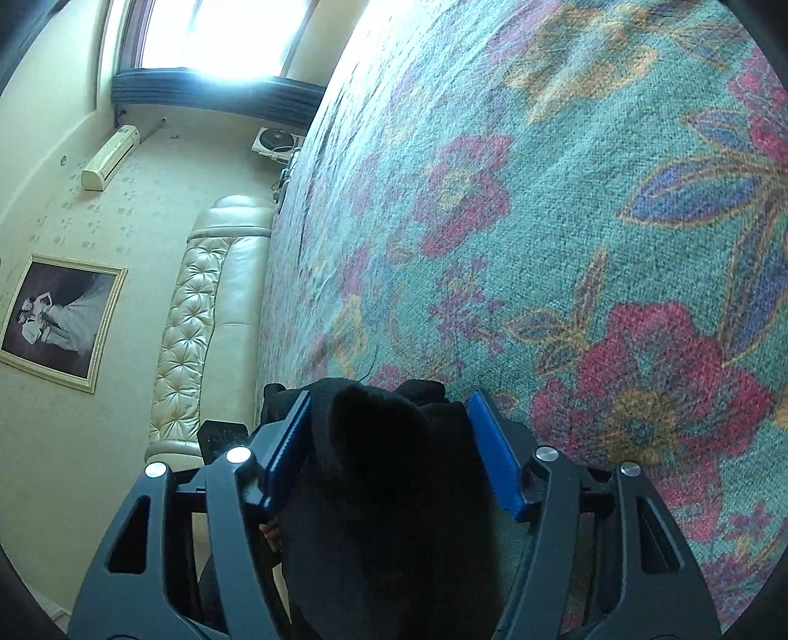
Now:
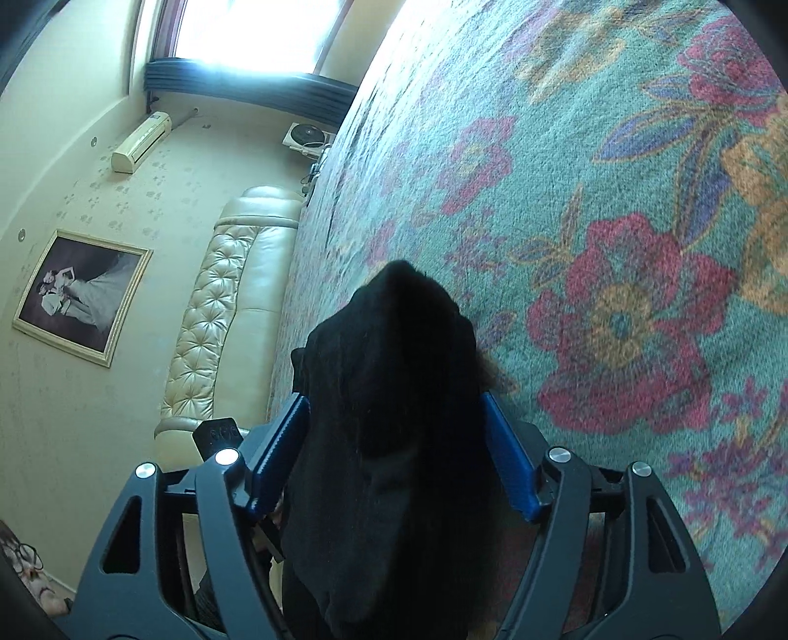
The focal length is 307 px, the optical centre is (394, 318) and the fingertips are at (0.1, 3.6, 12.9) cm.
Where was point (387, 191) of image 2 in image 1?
[357, 212]
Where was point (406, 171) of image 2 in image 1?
[377, 190]
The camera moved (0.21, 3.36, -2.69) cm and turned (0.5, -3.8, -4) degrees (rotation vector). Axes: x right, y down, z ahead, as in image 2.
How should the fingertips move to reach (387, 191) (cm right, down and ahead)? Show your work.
Same point in image 1: (357, 212)
Lens distortion: too large to triangulate
Depth by eye ≈ 31.0 cm
Right of the camera ≈ -0.7 cm
Down from the camera ≈ -13.6 cm
Offset = (right, down, depth) - fingertips = (-0.7, -13.6, 31.0) - (0.1, 3.6, 12.9) = (-0.8, -17.2, 18.1) cm
If I closed now, would that point be between the fingertips? no
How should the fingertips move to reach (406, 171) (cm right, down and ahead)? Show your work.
Same point in image 1: (377, 190)
Lens distortion: too large to triangulate
Depth by eye ≈ 26.9 cm
Right of the camera ≈ 1.2 cm
Down from the camera ≈ -14.1 cm
Offset = (right, down, depth) - fingertips = (1.2, -14.1, 26.9) - (0.1, 3.6, 12.9) = (1.1, -17.7, 14.0) cm
If I closed now, would that point be between the fingertips? no
